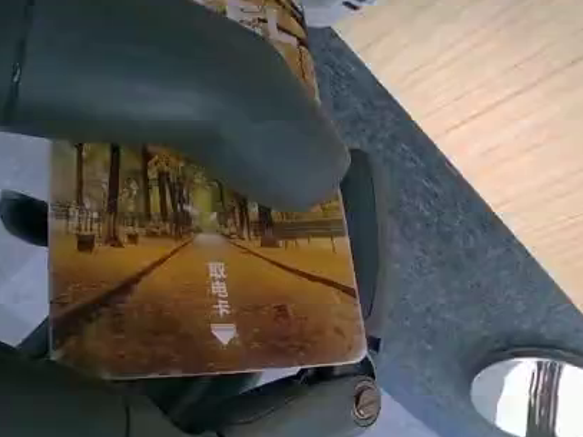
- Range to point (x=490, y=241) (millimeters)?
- Its depth is about 1131mm.
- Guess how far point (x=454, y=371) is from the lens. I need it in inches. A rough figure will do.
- Its depth is about 56in.
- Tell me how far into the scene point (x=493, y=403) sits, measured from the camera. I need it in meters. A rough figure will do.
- It's about 1.42m away.
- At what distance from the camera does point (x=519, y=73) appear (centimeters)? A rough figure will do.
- Close to 15cm.
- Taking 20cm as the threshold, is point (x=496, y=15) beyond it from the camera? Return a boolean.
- False
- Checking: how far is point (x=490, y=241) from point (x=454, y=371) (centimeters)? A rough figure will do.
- Approximately 44cm.
